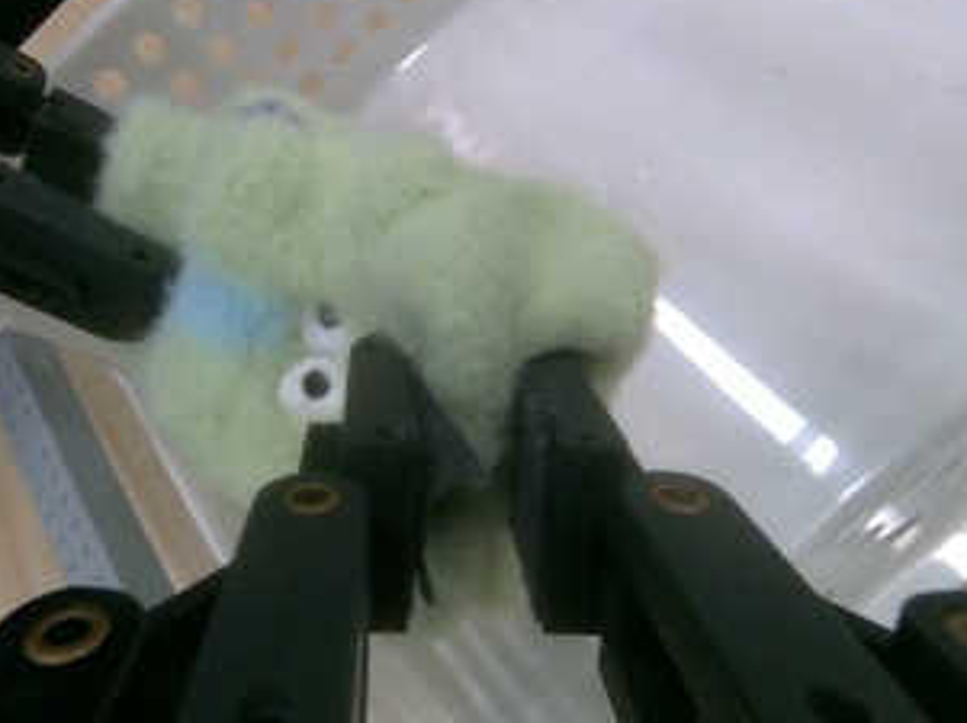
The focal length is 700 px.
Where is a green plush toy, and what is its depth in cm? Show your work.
Location: (348, 236)
Edges: (167, 306), (623, 228)
Size in the image = sqrt((623 - 167)^2 + (306 - 228)^2) = 463 px
Real size: about 6.8 cm
Distance from the camera = focal length * real size / size in the image = 700 * 6.8 / 463 = 10.3 cm
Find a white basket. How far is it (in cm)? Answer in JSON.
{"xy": [801, 104], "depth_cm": 18.7}
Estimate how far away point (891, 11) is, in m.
0.186
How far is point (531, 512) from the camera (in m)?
0.079
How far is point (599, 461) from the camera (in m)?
0.072
